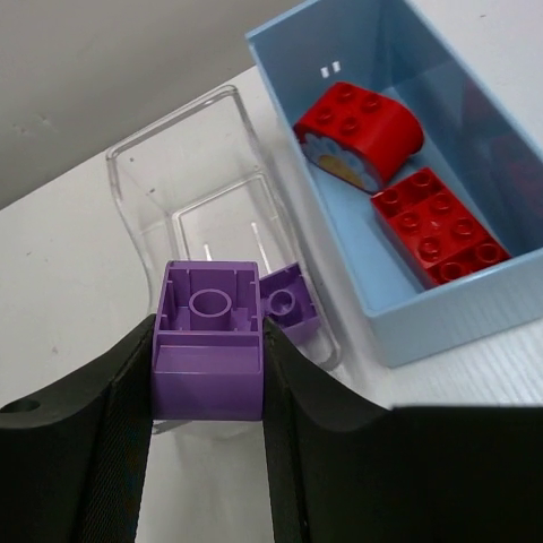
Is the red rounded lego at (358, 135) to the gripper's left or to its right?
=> right
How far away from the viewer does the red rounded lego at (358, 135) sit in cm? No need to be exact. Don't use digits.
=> twenty-one centimetres
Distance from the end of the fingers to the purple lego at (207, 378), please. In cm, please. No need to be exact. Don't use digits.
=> three centimetres
